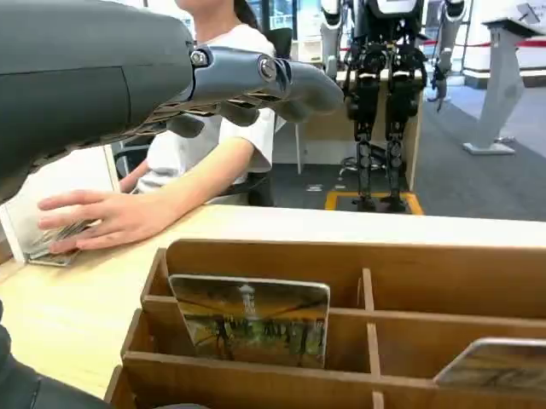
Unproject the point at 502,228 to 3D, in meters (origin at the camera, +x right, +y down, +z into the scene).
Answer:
(0.274, 0.029, 0.456)

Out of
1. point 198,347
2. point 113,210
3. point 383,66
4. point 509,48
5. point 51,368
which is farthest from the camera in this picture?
point 509,48

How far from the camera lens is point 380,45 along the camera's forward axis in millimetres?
1752

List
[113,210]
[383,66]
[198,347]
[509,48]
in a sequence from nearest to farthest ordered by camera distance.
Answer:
[198,347] → [113,210] → [383,66] → [509,48]

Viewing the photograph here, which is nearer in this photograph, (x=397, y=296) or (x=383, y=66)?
(x=397, y=296)

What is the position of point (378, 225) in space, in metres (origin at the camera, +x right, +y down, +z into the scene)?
(0.132, 0.027, 0.474)

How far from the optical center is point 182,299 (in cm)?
13.0

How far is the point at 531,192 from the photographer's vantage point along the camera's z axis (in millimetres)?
2267

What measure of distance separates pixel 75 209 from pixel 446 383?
0.409 m

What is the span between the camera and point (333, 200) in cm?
225.8

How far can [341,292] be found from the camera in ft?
0.588

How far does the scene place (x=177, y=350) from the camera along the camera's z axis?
171 mm

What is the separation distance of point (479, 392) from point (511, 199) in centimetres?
244.4

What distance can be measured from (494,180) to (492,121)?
629 millimetres

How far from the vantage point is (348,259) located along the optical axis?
172 mm

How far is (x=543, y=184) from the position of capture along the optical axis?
236.5 cm

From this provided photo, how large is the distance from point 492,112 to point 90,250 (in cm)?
312.6

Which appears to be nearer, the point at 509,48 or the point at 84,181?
the point at 84,181

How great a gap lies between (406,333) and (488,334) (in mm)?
30

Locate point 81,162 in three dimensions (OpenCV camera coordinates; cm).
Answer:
(-26.2, -5.8, 48.1)

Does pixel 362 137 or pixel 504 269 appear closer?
pixel 504 269

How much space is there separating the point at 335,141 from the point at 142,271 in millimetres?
2451

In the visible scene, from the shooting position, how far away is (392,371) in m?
0.162
